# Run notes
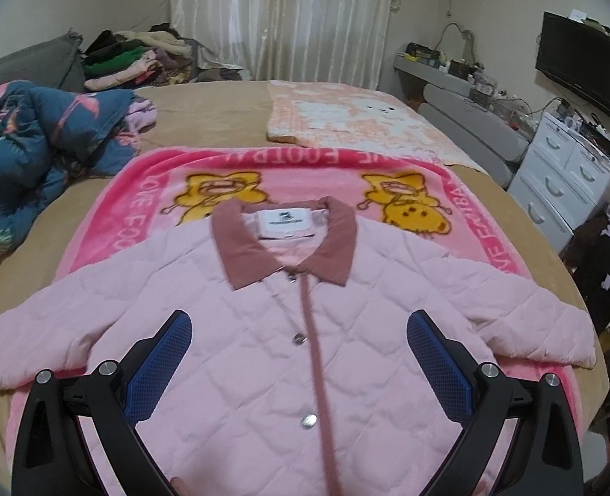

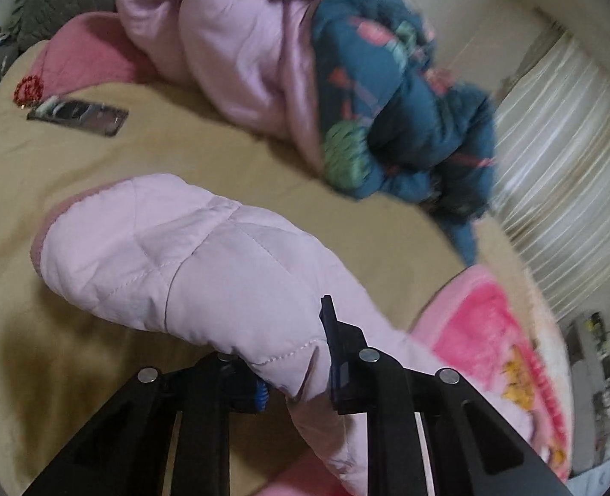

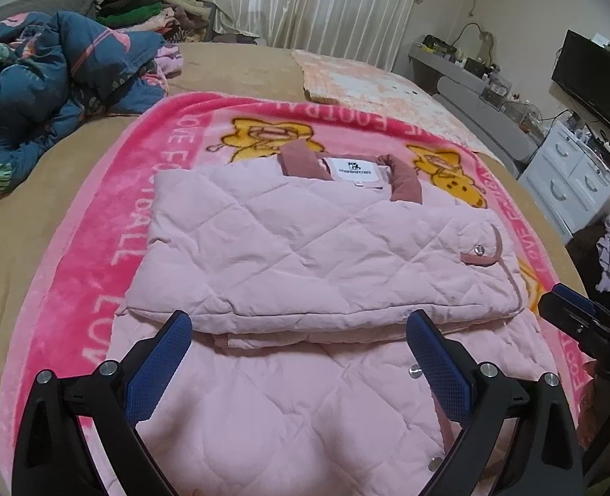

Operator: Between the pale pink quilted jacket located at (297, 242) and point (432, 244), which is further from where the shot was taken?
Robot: Point (432, 244)
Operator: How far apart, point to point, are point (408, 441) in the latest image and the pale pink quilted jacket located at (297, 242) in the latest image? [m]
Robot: 0.20m
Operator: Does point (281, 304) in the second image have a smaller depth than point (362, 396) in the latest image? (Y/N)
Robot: Y
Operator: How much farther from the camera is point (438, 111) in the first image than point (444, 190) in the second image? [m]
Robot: 1.16m
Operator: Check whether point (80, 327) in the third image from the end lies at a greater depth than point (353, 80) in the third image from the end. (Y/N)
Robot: N
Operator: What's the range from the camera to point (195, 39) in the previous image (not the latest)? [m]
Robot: 0.26m
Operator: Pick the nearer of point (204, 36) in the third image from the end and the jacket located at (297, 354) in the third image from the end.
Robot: The jacket located at (297, 354) in the third image from the end
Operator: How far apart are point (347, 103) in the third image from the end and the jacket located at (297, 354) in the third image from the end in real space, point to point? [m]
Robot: 1.15m
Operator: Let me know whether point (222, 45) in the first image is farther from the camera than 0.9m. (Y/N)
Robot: Y
